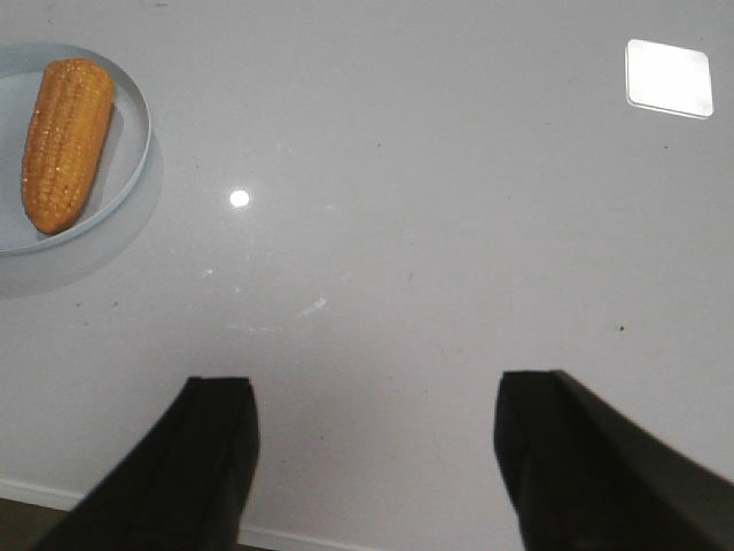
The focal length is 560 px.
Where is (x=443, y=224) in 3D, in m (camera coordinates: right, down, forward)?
(0.060, -0.028, 0.421)

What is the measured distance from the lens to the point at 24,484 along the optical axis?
1.061 ft

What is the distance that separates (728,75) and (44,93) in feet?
1.86

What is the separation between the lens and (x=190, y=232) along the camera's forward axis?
403mm

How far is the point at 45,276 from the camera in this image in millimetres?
380

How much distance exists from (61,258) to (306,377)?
186mm

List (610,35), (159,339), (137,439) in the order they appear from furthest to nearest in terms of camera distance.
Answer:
(610,35) > (159,339) > (137,439)

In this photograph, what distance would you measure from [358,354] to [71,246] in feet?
0.69

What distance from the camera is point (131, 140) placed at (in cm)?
43.4

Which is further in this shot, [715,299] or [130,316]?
[715,299]

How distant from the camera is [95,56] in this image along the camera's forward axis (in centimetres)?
44.5

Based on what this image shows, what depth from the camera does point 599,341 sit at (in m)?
0.39

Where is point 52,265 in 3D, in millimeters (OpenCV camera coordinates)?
(-210, 2, 384)

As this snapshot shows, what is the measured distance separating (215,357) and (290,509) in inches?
4.08

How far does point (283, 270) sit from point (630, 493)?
331mm

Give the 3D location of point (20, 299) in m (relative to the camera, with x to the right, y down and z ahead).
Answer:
(-0.224, 0.024, 0.372)

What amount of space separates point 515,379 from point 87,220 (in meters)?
0.35

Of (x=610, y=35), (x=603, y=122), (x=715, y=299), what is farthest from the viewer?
(x=610, y=35)

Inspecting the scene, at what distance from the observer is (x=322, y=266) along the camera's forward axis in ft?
1.31

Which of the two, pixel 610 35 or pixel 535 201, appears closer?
pixel 535 201

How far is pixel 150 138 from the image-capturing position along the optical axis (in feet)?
1.38

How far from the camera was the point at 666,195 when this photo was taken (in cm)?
45.0

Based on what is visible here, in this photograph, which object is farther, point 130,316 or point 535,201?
point 535,201
